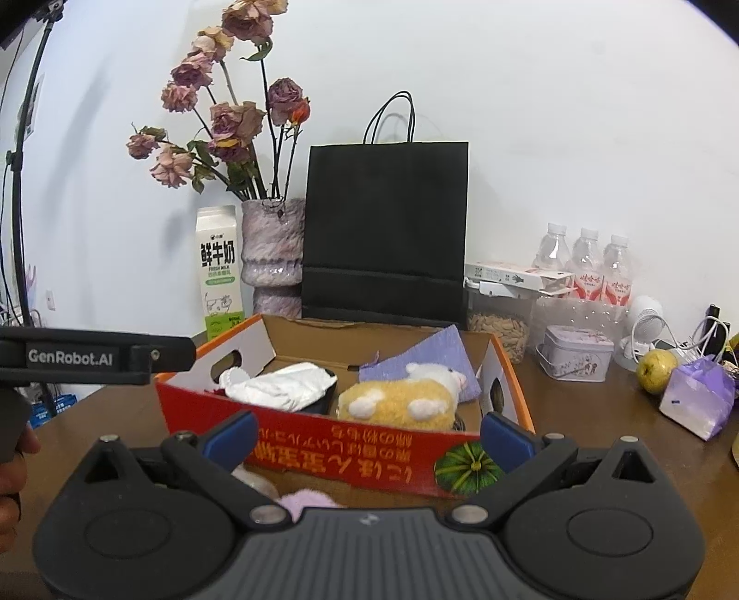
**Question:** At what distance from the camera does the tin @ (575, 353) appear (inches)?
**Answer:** Its depth is about 17.0 in.

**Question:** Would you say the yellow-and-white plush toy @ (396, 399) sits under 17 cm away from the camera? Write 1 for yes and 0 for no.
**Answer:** 0

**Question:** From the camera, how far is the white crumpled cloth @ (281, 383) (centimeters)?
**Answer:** 33.8 cm, roughly.

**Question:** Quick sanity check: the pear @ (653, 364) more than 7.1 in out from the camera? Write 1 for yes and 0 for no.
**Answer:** 1

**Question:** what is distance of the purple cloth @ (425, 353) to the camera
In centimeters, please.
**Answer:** I'd say 42.5 cm.

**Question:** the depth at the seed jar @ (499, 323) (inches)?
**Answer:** The seed jar @ (499, 323) sits about 19.2 in away.

